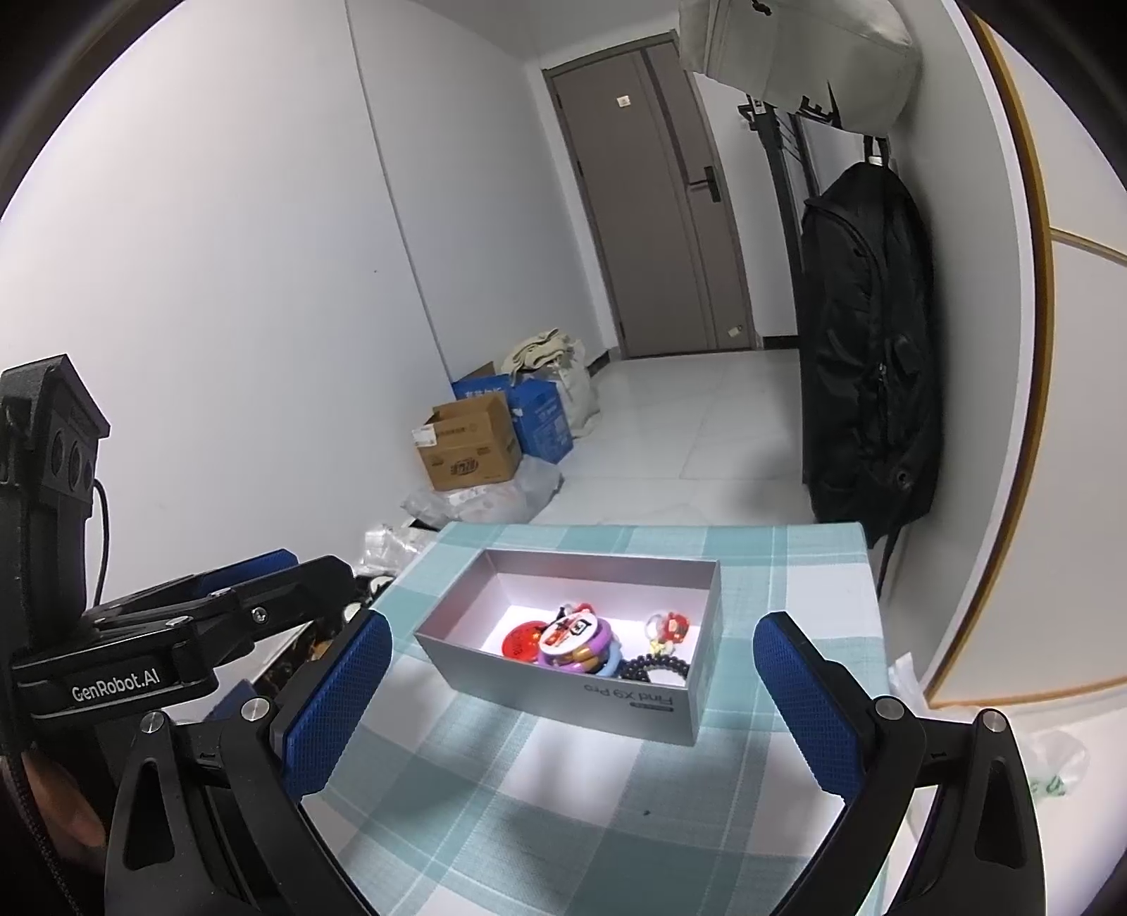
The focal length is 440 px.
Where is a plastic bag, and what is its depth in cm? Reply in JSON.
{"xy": [514, 500], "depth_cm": 122.7}
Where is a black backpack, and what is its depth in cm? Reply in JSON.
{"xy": [866, 300], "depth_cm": 31.5}
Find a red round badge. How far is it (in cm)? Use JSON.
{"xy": [522, 644], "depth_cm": 30.9}
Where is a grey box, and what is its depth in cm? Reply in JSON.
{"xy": [506, 590], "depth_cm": 35.0}
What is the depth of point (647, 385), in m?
2.135
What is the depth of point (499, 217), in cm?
164.7
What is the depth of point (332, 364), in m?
1.037
